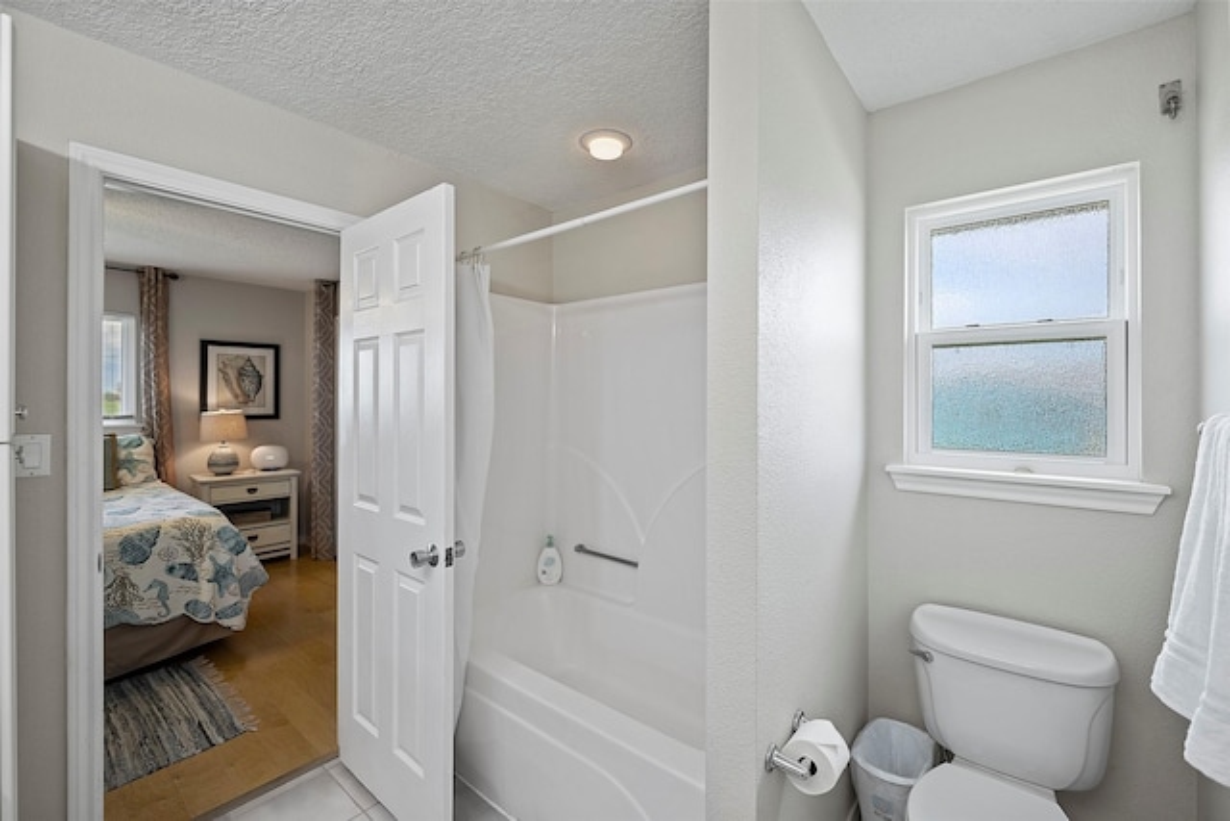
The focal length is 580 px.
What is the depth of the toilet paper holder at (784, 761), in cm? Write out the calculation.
Edge pixels: (799, 709), (799, 779)
Real span ≈ 15.4 cm
Span in pixels = 779 − 709 = 70 px
Depth = focal length × real span / span in pixels = 580 × 15.4 / 70 = 127.6 cm
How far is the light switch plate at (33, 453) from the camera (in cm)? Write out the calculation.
Edge pixels: (32, 433), (32, 477)
Real span ≈ 11.4 cm
Span in pixels = 477 − 433 = 44 px
Depth = focal length × real span / span in pixels = 580 × 11.4 / 44 = 150.3 cm
